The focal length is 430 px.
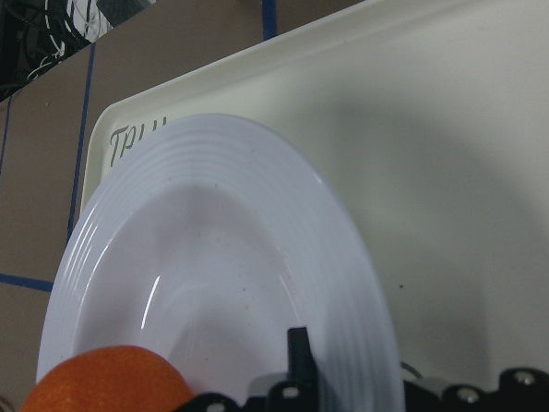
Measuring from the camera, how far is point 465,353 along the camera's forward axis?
15.0 cm

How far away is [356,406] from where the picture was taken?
0.111m

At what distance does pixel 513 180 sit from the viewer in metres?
0.147

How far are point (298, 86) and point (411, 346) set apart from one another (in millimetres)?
137

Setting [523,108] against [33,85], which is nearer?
[523,108]

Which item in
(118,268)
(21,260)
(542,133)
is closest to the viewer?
(542,133)

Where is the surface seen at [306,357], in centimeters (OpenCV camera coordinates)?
(0.9, 4.2, 11.8)

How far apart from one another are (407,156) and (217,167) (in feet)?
0.257

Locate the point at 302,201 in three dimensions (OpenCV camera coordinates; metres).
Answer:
(0.009, -0.001, 0.132)

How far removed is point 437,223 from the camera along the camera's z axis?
16.3 cm

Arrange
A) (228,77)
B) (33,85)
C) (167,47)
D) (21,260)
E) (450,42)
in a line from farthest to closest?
(33,85), (21,260), (167,47), (228,77), (450,42)

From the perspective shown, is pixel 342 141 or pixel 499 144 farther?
pixel 342 141

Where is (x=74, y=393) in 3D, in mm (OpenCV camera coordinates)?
(-71, 67, 154)

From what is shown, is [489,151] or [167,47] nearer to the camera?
[489,151]

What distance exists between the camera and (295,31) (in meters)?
0.221

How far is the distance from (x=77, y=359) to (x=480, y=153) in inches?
6.87

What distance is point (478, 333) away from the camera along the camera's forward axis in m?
0.148

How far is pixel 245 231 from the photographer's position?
17.0cm

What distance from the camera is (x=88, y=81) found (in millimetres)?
409

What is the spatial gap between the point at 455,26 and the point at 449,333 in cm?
12.0

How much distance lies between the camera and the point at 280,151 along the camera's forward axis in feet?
0.470

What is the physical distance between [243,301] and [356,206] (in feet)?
0.211

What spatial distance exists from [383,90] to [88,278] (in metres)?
0.172
